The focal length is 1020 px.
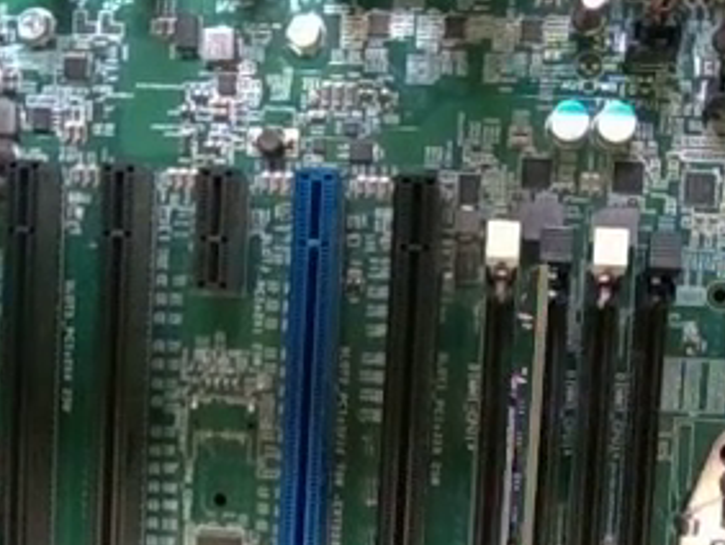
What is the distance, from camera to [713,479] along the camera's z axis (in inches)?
7.98

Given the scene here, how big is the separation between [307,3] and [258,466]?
9.9cm

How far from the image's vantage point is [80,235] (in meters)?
0.225

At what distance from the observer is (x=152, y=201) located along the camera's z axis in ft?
0.729

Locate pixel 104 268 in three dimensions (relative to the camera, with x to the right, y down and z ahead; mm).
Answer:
(-53, 0, 214)

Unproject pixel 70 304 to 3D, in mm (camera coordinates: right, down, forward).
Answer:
(-63, 7, 225)

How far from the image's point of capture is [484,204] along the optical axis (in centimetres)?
21.4

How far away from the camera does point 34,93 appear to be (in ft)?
0.751

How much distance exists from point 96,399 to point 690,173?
5.22 inches

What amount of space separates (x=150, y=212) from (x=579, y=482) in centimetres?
10.6

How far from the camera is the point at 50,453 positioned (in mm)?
221

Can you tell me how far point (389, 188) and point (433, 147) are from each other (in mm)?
13

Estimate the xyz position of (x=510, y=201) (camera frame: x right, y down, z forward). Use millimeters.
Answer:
(31, -14, 214)

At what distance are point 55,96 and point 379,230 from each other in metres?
0.076

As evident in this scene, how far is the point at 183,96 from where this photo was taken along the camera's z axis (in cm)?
22.5

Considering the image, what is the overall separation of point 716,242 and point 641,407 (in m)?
0.037

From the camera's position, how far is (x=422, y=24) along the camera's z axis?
21.9 centimetres

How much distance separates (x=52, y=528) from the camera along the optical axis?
220 millimetres
